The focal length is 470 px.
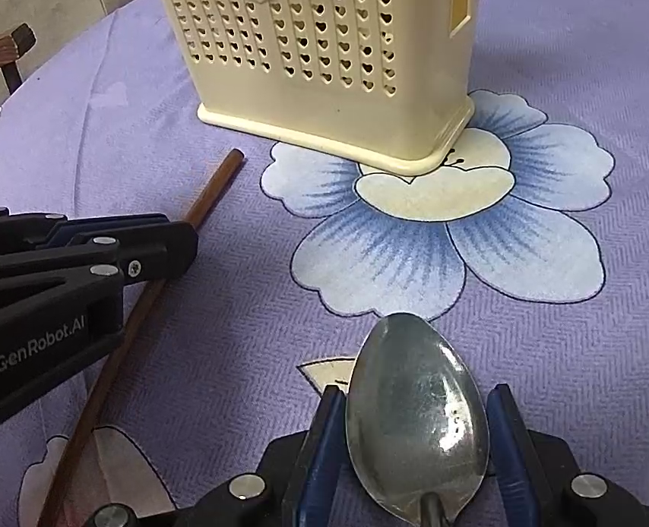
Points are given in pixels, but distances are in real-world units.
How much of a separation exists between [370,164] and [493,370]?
9.8 centimetres

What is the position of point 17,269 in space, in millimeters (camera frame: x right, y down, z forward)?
(-73, 1, 92)

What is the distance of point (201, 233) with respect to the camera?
18.0 centimetres

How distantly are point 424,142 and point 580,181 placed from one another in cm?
6.5

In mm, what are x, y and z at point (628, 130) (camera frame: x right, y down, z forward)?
(139, -65, 178)

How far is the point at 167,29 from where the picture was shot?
0.325m

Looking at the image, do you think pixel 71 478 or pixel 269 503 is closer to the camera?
pixel 269 503

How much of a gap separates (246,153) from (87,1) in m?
0.885

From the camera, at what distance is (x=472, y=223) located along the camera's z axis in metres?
0.159

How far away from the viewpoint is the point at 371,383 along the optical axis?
118 mm

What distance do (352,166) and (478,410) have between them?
114 millimetres

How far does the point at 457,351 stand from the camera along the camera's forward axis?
132mm

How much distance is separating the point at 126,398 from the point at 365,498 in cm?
8.4

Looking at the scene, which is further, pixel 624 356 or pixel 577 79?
pixel 577 79

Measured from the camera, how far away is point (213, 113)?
22.5 centimetres

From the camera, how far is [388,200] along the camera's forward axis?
17.4 centimetres

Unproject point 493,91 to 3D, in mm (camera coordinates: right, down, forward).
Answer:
(80, -86, 209)

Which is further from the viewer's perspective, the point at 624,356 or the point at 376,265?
the point at 376,265

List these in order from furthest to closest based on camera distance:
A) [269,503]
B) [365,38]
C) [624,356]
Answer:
1. [365,38]
2. [624,356]
3. [269,503]

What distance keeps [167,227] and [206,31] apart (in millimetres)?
91

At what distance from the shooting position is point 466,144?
188 millimetres

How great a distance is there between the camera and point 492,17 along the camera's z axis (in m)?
0.265

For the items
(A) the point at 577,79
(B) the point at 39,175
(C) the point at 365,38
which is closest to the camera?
(C) the point at 365,38
